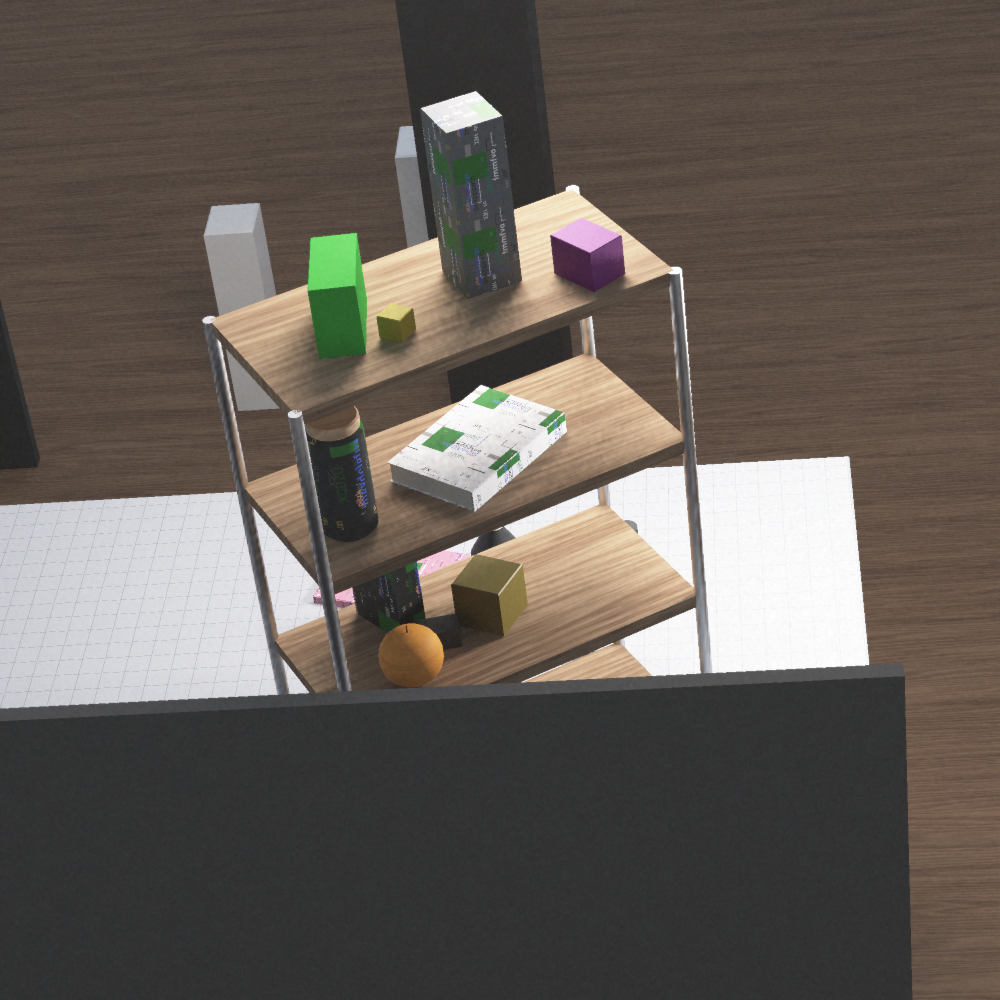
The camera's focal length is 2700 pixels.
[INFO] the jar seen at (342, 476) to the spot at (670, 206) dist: 11.5 ft
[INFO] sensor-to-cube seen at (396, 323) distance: 9.5 ft
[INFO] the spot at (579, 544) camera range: 11.0 ft
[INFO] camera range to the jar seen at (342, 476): 9.7 ft
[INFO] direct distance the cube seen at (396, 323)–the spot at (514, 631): 1.6 ft
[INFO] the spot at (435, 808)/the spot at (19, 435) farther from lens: The spot at (19, 435)
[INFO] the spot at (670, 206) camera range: 20.9 ft
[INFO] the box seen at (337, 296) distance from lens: 9.4 ft
